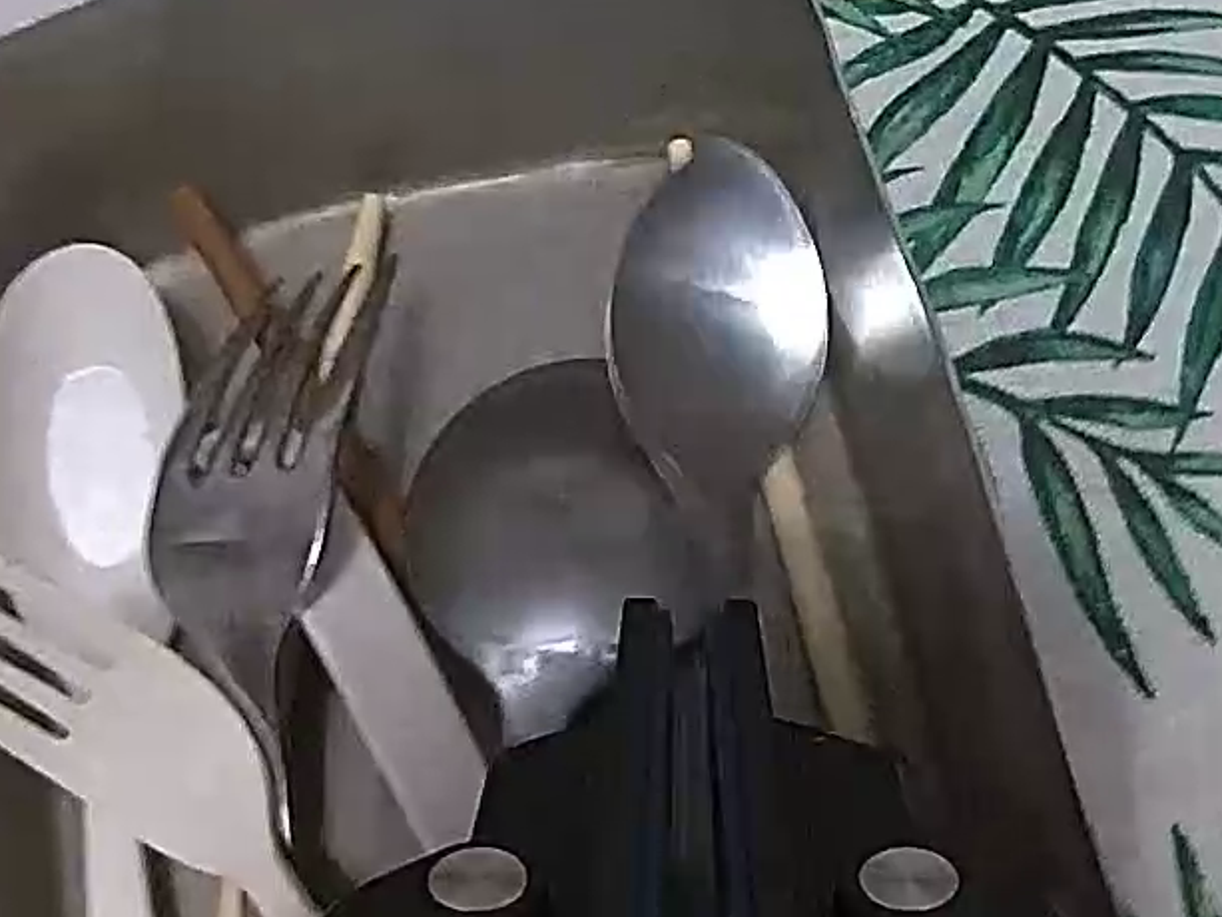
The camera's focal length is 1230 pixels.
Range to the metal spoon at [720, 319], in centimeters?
Around 15 centimeters
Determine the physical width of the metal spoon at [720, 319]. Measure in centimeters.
Around 3 centimeters
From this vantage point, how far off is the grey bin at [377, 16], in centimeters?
Around 16 centimeters
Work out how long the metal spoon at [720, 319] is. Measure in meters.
Around 0.05 meters
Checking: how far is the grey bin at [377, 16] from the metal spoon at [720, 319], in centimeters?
Around 6 centimeters
